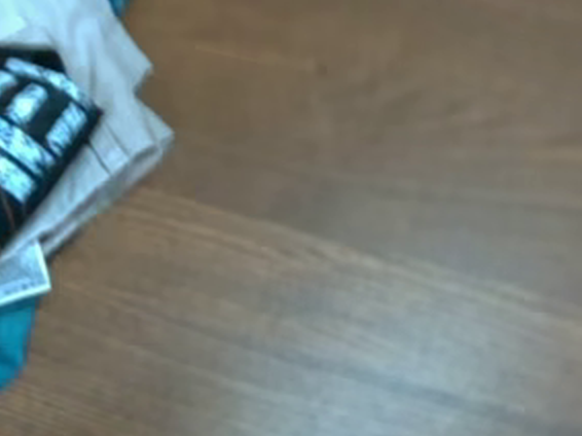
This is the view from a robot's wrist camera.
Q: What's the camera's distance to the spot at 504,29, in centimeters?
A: ~48.2 cm
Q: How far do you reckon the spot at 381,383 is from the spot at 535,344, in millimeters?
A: ~98 mm
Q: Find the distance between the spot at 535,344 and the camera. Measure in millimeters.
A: ~405 mm
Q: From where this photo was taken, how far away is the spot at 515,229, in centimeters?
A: ~43.0 cm
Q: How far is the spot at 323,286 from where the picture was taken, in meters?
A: ~0.404 m
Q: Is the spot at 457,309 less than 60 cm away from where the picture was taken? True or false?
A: True
